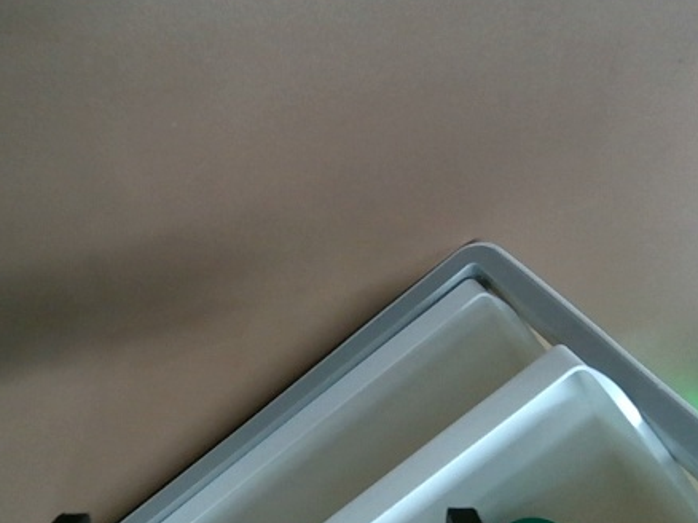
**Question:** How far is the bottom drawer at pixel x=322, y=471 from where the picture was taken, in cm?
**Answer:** 27.4 cm.

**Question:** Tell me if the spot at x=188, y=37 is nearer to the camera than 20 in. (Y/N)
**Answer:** Y

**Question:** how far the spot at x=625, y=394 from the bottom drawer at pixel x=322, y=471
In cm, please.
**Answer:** Straight line: 13.0 cm.

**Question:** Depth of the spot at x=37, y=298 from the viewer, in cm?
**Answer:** About 21.0 cm from the camera.

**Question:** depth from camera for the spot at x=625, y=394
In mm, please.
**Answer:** 231 mm.

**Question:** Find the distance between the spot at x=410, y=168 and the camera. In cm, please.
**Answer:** Close to 25.2 cm.

